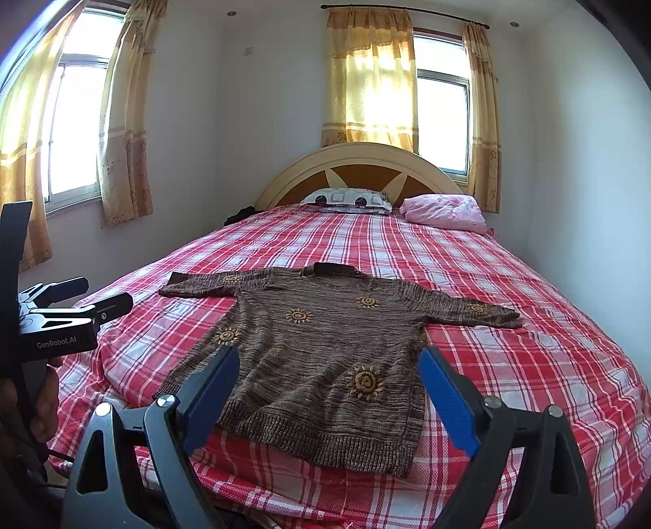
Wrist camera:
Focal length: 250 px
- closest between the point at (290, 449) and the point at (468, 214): the point at (290, 449)
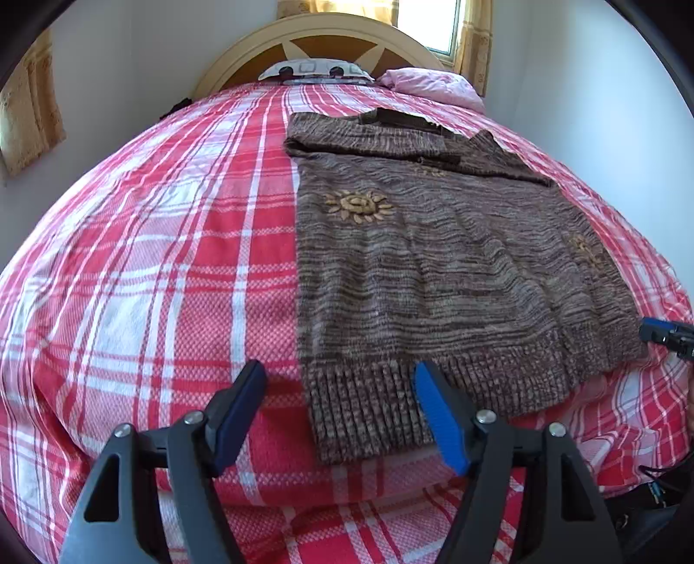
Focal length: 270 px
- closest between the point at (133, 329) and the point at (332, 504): the point at (332, 504)
